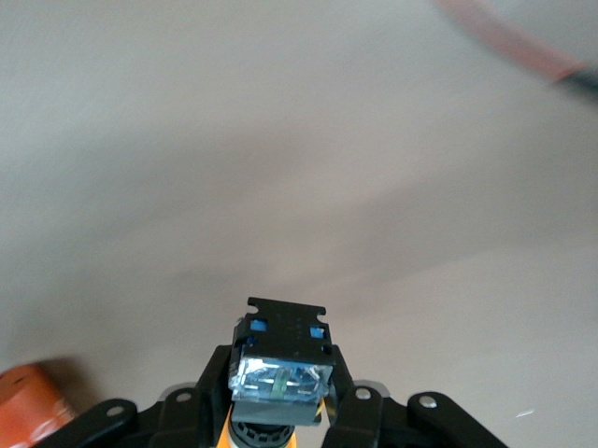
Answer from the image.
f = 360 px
camera depth of point (0, 146) = 0.196m
range point (491, 164) to point (543, 276) = 0.097m
distance from camera to point (76, 54) = 0.181m
